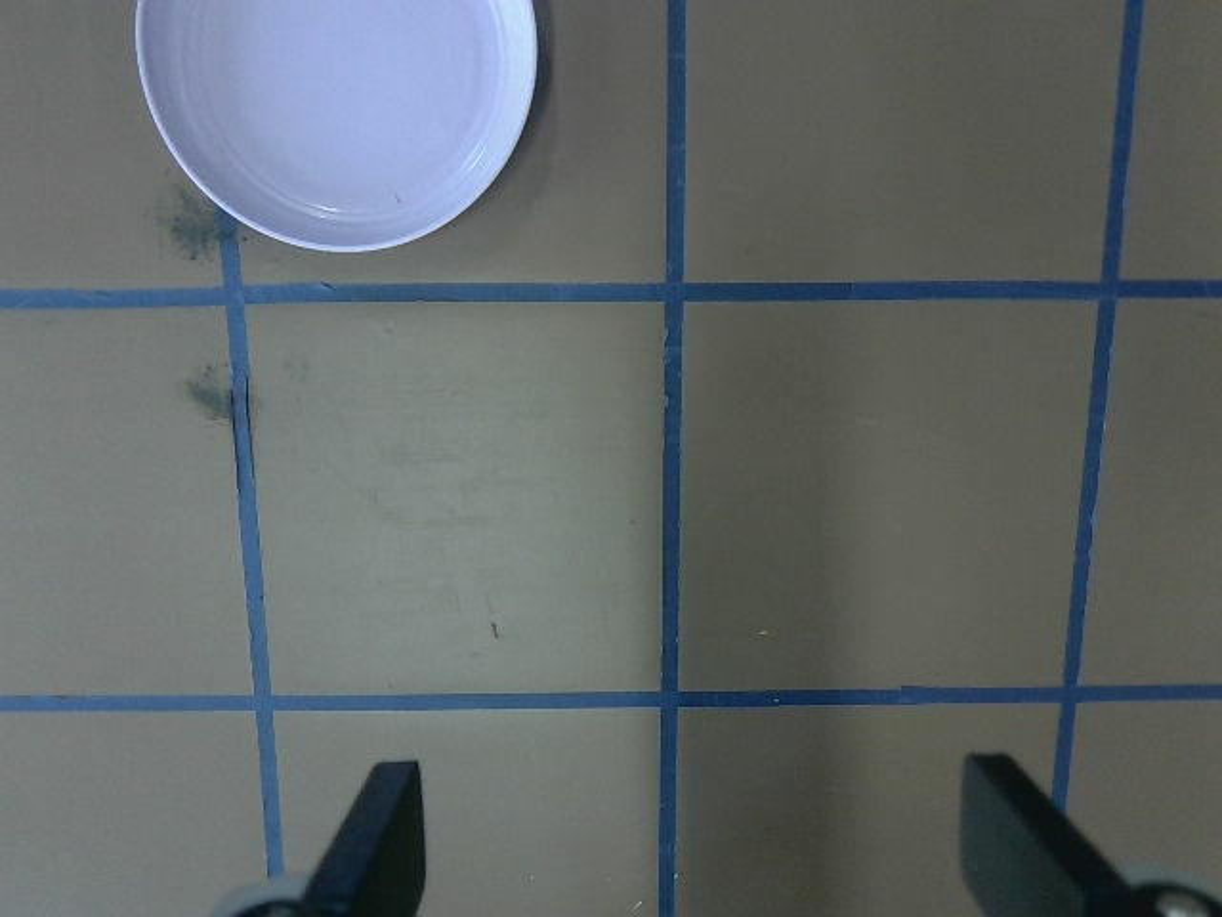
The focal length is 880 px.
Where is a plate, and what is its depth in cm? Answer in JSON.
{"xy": [346, 125], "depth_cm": 46.6}
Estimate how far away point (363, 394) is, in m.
0.495
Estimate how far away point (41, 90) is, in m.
0.465
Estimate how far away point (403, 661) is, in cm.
52.4
